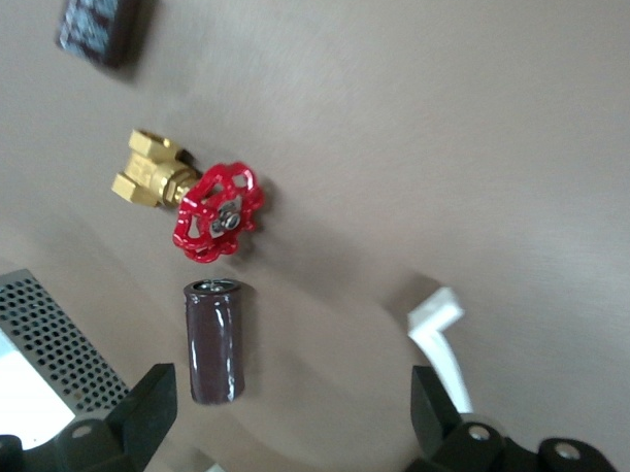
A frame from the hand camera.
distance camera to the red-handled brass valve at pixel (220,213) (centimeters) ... 18
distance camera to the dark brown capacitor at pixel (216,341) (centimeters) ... 21
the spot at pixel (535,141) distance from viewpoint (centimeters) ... 19
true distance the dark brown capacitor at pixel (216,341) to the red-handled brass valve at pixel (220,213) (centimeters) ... 7
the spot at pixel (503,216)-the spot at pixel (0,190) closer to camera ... spot at pixel (503,216)
